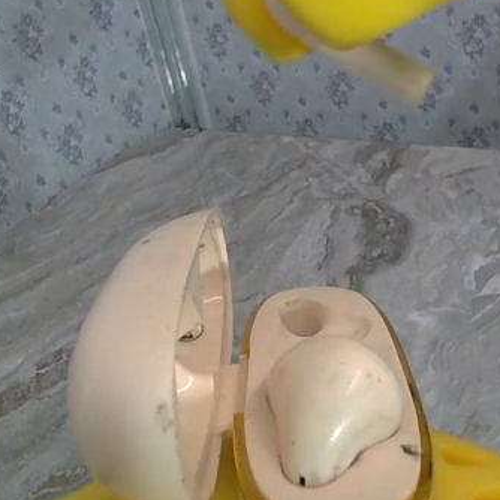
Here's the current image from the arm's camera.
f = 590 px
The real-world width of the seated earbud near x=334, y=394 is close to 1.4 centimetres.
